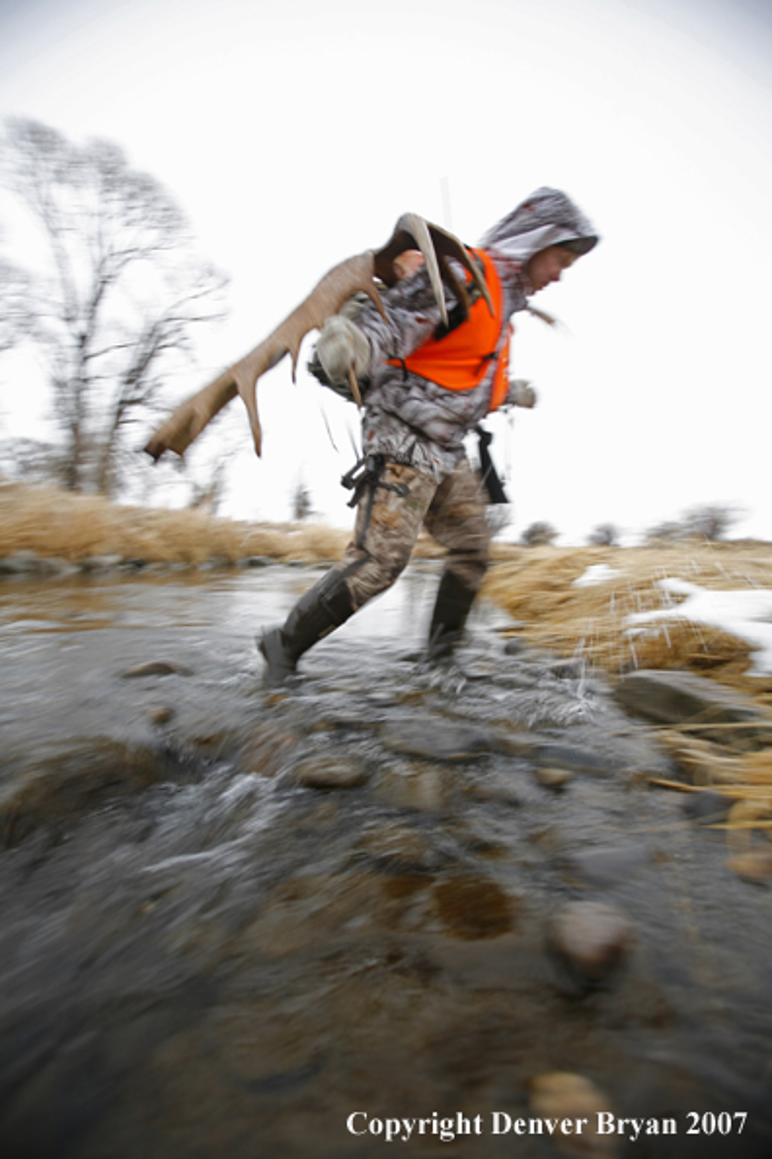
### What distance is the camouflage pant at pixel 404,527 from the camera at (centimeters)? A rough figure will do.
About 192 centimeters from the camera.

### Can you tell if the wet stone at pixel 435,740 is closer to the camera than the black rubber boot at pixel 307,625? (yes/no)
Yes

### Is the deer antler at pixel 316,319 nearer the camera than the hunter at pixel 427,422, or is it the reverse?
The deer antler, by the look of it.

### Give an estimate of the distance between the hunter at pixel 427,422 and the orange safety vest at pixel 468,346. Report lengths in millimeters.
That's roughly 265 millimeters.

